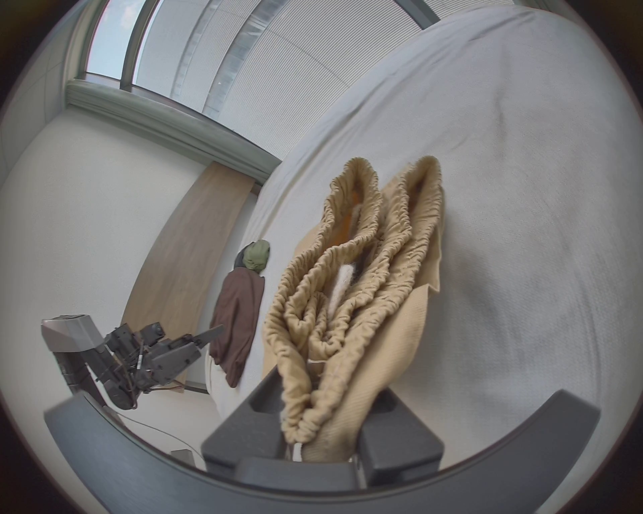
From where the picture was taken, the point at 227,257 is about 1.01 m away.
The range from the camera to the point at 433,131 is 0.17 m.
Along the camera's viewing axis, the point at 455,273 is 0.11 m out.
The estimated distance from the point at 227,257 to the point at 455,273 is 1.13 m.
From the viewpoint of this photo, the point at 267,241 is 0.53 m away.
In this photo, of the point at 386,158 and the point at 262,223, the more distant one is the point at 262,223.
